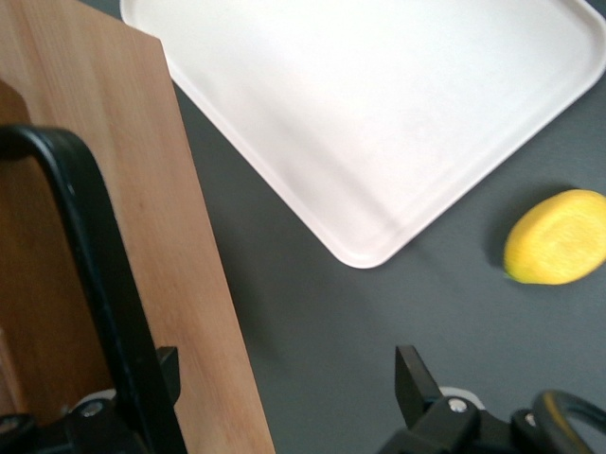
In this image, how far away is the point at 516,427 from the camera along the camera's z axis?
9.1 centimetres

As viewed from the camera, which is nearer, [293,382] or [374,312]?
[374,312]

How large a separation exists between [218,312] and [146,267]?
0.052 meters

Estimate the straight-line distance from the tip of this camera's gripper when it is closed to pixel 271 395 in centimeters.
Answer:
30.5

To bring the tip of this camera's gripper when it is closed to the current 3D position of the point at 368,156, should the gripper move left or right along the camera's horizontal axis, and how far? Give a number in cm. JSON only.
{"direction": "right", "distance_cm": 6.5}

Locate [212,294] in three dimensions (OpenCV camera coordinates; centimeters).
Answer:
(-5.1, 3.6, 19.6)

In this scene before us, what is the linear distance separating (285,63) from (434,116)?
0.145 metres

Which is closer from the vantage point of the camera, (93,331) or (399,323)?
(93,331)

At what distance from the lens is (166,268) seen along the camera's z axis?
170 mm

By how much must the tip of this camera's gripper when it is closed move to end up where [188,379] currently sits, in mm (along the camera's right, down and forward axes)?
(-45, 17, 13)

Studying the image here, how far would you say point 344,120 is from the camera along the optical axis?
334 mm

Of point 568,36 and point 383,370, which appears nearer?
point 568,36

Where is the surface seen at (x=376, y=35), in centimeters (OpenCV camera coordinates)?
(5.9, -16.5, 31.1)

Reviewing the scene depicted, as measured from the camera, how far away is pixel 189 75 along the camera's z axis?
0.374m

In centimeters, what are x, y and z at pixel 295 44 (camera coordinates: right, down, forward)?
(-1.1, -16.8, 33.4)

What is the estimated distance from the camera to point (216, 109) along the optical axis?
14.65 inches

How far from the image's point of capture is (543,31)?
274 mm

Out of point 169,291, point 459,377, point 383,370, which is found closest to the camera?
point 169,291

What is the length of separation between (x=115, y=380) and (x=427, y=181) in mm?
283

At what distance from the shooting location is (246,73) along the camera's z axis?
0.355 m

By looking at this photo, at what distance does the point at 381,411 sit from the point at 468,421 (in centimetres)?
32.9

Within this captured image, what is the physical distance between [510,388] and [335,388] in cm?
17.0

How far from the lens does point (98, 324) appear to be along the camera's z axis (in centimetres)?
10.2

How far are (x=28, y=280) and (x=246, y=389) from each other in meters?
0.126

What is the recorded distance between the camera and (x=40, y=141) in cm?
9.7

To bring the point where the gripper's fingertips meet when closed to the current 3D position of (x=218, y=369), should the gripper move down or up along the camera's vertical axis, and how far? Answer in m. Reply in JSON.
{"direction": "down", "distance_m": 0.020}

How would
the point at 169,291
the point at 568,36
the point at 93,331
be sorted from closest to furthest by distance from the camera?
the point at 93,331, the point at 169,291, the point at 568,36
